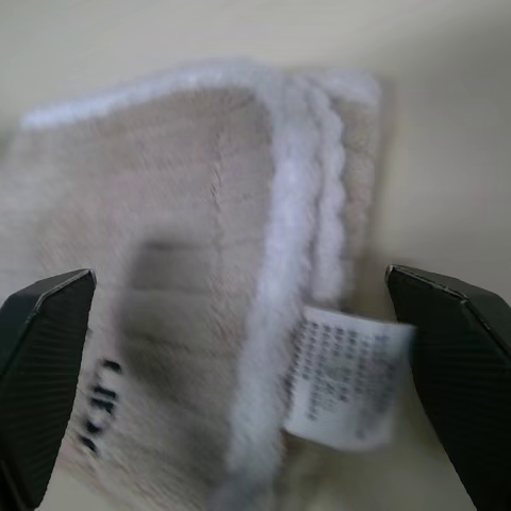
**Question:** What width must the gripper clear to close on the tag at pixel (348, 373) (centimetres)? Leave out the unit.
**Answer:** 2.1

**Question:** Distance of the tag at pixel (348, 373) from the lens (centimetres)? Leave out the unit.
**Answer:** 8.7

